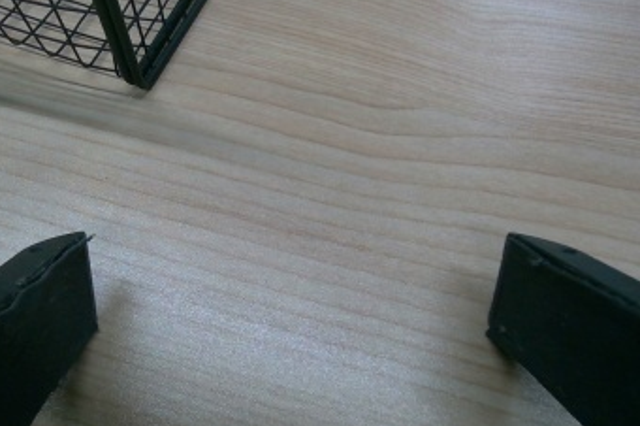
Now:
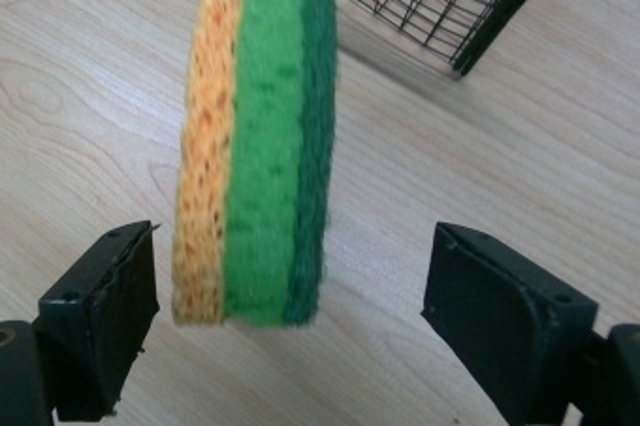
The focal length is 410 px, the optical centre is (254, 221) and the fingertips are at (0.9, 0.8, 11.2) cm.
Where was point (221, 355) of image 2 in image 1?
out of view
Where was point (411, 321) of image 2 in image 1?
out of view
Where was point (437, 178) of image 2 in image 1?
[125, 232]
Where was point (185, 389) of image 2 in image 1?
out of view
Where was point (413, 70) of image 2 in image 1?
[79, 99]
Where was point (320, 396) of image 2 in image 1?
out of view
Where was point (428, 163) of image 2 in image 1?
[109, 214]
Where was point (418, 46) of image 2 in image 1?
[85, 69]
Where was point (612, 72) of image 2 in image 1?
[332, 48]
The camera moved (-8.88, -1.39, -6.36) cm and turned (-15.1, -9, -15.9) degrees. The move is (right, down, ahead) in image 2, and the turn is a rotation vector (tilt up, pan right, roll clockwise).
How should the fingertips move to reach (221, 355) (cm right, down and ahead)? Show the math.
Same point in image 1: out of view, so can't triangulate
Depth by eye: about 16.1 cm
Right of the camera = (x - centre x) * depth / focal length = (221 - 254) * 16.1 / 410 = -1.3 cm
Down from the camera = (y - centre y) * depth / focal length = (355 - 221) * 16.1 / 410 = 5.3 cm
Offset = (right, down, depth) - fingertips = (-1.3, 5.3, 16.1) - (0.9, 0.8, 11.2) = (-2.2, 4.5, 4.9) cm
If I closed now, would that point be between the fingertips? no
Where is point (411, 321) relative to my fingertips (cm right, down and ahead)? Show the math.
Same point in image 1: out of view, so can't triangulate
Depth by eye: about 15.9 cm
Right of the camera = (x - centre x) * depth / focal length = (411 - 254) * 15.9 / 410 = 6.1 cm
Down from the camera = (y - centre y) * depth / focal length = (321 - 221) * 15.9 / 410 = 3.9 cm
Offset = (right, down, depth) - fingertips = (6.1, 3.9, 15.9) - (0.9, 0.8, 11.2) = (5.2, 3.1, 4.7) cm
If I closed now, would that point be between the fingertips? no
